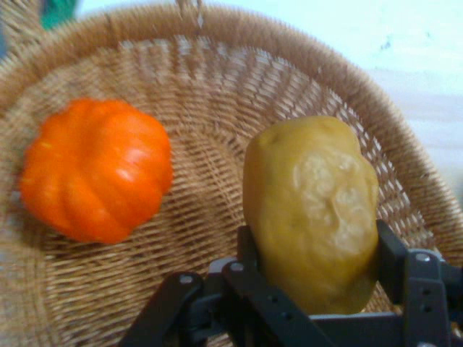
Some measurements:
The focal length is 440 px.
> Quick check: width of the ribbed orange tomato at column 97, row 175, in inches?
3.0 in.
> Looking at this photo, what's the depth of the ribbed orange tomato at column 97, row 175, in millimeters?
226 mm.
